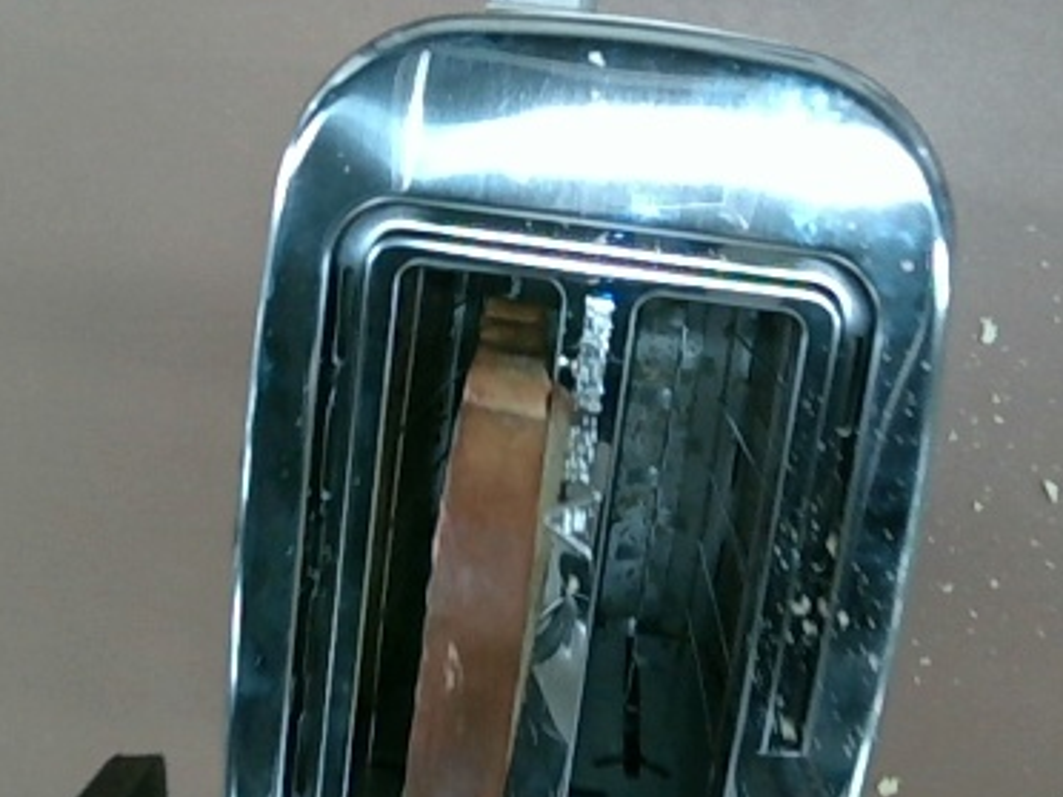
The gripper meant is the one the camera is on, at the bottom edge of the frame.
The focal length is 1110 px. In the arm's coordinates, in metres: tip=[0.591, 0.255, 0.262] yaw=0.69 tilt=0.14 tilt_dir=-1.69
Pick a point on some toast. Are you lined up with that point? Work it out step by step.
Toast: pixel (484, 598)
Going straight down, the gripper lands at: (494, 671)
Offset right in the picture ≈ -0.002 m
Offset up in the picture ≈ 0.013 m
Picture right, in the arm's axes = (cos(yaw), sin(yaw)) = (cos(0.69), sin(0.69)) = (0.771, 0.637)
Picture up, in the arm's axes = (-sin(yaw), cos(yaw)) = (-0.637, 0.771)
Move = offset right × picture right + offset up × picture up = -0.002 × (0.771, 0.637) + 0.013 × (-0.637, 0.771) = (-0.010, 0.009) m
Target = tip + move = (0.591, 0.255) + (-0.010, 0.009) = (0.581, 0.264) m
Distance to move = √((-0.010)² + 0.009²) = 0.013 m
Lined up (within 0.02 m)? 0.013 < 0.02, so yes
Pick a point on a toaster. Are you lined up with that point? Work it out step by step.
Toaster: pixel (592, 532)
Going straight down, the gripper lands at: (494, 671)
Offset right in the picture ≈ 0.015 m
Offset up in the picture ≈ 0.009 m
Picture right, in the arm's axes = (cos(yaw), sin(yaw)) = (cos(0.69), sin(0.69)) = (0.771, 0.637)
Picture up, in the arm's axes = (-sin(yaw), cos(yaw)) = (-0.637, 0.771)
Move = offset right × picture right + offset up × picture up = 0.015 × (0.771, 0.637) + 0.009 × (-0.637, 0.771) = (0.006, 0.016) m
Target = tip + move = (0.591, 0.255) + (0.006, 0.016) = (0.597, 0.271) m
Distance to move = √(0.006² + 0.016²) = 0.017 m
Lined up (within 0.02 m)? 0.017 < 0.02, so yes
